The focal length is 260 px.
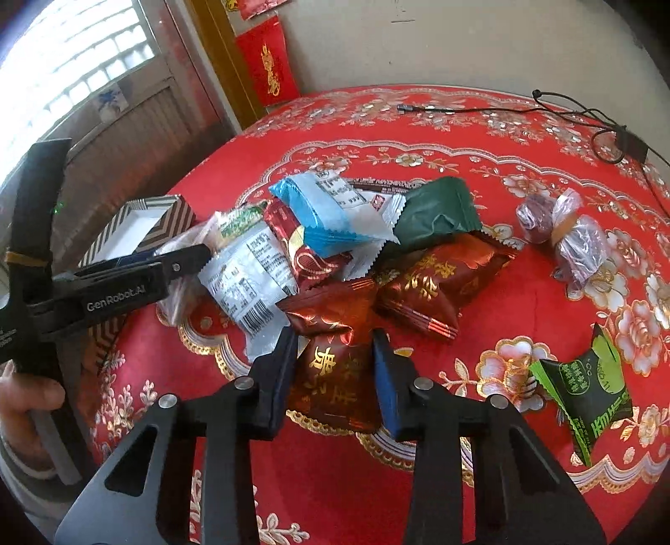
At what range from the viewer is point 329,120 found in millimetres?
358

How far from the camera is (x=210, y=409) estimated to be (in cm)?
6.8

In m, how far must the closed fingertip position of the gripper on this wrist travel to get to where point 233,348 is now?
0.07

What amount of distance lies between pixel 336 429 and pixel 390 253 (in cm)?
10.0

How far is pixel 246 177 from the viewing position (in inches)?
11.85

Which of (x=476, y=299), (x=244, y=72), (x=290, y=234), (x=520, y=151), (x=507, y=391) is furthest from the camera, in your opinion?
(x=244, y=72)

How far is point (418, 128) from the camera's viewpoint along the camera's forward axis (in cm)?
27.5

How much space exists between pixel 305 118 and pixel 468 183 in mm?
338

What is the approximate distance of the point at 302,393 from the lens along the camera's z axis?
0.333 feet

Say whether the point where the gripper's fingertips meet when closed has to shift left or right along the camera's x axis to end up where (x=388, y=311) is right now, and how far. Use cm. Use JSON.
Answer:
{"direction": "right", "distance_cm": 3.0}

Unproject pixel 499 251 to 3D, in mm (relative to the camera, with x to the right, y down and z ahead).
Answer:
(90, -13, 117)

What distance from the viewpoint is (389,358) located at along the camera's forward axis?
94 millimetres

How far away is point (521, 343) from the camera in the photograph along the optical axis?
4.22 inches

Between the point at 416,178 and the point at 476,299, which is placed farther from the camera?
the point at 416,178

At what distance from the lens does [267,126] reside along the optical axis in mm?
431

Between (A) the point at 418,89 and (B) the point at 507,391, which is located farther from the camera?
(A) the point at 418,89

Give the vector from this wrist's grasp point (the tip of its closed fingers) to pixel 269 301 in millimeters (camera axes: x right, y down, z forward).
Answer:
(-36, -21, 13)

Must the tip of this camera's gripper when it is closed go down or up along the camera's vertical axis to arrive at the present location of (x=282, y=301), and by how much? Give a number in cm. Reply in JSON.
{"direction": "up", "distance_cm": 2.3}

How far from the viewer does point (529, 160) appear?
19.2 cm

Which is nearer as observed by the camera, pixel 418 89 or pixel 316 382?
pixel 316 382

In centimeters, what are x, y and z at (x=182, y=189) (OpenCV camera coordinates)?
(-24.6, -14.0, 35.8)

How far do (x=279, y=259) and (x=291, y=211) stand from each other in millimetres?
34

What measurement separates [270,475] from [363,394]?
69 mm

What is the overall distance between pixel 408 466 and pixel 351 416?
0.04 m

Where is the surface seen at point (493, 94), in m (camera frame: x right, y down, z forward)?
(0.308, -0.342, 0.328)

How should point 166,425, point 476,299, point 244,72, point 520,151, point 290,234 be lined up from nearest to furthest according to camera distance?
1. point 166,425
2. point 476,299
3. point 290,234
4. point 520,151
5. point 244,72

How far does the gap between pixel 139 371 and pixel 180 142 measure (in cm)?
61.4
